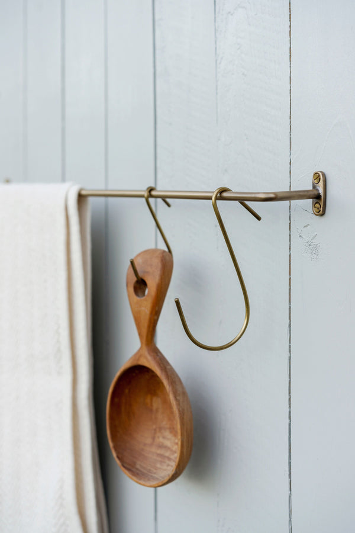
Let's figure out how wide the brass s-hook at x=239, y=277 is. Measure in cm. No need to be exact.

Approx. 5 centimetres

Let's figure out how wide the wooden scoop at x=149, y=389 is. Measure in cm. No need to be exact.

Approx. 6 centimetres

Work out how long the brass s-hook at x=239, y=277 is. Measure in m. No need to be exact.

Approx. 0.11 metres

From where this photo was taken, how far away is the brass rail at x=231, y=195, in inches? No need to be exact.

Approx. 22 inches

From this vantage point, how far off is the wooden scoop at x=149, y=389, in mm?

Approx. 648 millimetres

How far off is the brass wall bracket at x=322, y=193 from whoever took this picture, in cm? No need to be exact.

Approx. 57 centimetres

